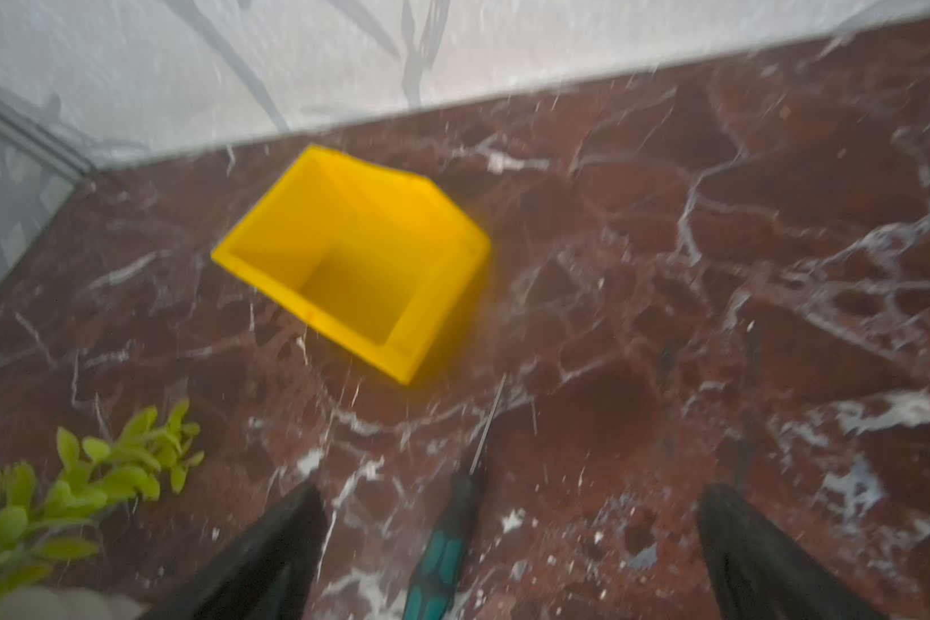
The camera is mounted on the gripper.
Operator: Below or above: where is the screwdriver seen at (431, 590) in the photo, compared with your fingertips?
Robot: below
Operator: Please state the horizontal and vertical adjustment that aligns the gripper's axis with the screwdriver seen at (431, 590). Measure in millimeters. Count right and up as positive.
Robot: [-44, -145]
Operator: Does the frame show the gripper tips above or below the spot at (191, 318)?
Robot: below
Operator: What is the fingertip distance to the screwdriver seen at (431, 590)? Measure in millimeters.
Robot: 161
